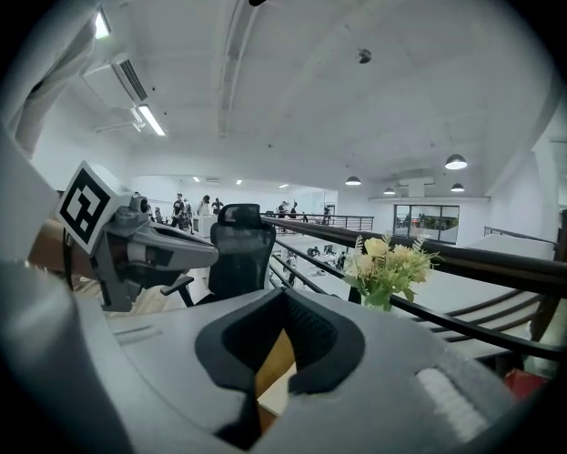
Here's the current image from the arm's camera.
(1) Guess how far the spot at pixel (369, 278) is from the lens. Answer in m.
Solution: About 0.21 meters
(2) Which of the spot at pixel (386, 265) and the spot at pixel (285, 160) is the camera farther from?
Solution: The spot at pixel (285, 160)
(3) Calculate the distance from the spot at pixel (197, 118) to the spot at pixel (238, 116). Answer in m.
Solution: About 1.03 meters
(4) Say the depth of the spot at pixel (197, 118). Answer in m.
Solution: About 2.43 meters
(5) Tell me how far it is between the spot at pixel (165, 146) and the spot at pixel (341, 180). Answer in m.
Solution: About 5.78 meters
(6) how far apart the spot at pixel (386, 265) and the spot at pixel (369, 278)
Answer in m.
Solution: About 0.04 meters
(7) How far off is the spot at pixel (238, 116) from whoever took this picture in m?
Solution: About 2.66 meters
